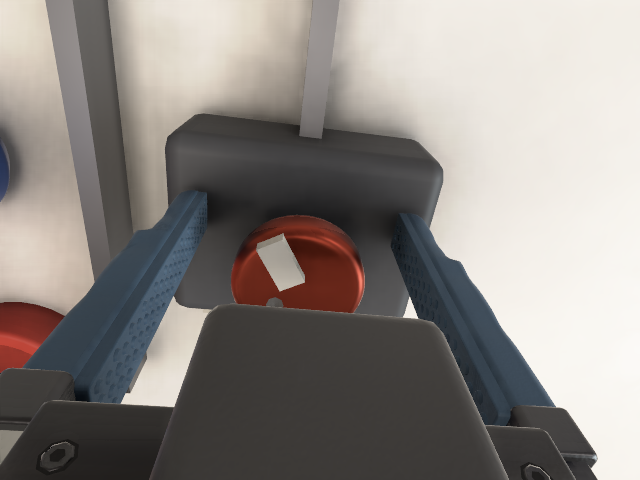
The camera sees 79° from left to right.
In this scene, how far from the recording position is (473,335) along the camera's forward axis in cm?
10.0

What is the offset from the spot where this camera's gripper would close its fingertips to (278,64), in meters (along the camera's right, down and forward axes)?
(-0.012, -0.076, 0.019)

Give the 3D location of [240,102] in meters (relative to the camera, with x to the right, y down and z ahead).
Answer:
(-0.040, -0.069, 0.195)

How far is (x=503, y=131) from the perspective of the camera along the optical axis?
8.10 inches

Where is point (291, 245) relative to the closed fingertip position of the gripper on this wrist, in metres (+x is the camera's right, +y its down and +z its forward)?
(-0.003, 0.011, -0.030)

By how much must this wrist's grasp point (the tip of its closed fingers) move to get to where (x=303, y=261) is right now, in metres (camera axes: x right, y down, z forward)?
(0.001, 0.016, -0.027)

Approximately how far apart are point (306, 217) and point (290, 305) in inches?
1.38

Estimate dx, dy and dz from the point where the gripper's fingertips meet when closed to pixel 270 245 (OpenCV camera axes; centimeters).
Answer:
(-1.0, 1.0, -3.5)

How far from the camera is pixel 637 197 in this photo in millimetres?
227

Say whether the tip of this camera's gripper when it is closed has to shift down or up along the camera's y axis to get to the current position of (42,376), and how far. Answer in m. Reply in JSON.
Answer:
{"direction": "down", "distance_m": 0.033}

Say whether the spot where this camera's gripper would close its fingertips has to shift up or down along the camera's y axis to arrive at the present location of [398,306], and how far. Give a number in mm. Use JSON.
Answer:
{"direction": "down", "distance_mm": 42}

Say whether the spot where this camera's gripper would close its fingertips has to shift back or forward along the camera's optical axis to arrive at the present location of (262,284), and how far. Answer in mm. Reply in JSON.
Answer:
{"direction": "back", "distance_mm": 22}

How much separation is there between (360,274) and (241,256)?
4.5 centimetres

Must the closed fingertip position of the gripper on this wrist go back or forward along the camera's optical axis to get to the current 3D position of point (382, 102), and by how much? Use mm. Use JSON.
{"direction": "forward", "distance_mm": 28}

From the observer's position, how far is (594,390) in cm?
30.5

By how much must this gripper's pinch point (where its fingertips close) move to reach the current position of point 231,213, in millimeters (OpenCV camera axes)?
(-31, -3, 0)

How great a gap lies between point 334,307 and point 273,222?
0.041m

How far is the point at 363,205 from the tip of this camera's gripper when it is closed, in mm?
27

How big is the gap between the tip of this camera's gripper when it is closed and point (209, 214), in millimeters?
40

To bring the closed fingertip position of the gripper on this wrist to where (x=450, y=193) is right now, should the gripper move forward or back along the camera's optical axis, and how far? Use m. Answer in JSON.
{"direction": "forward", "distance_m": 0.053}
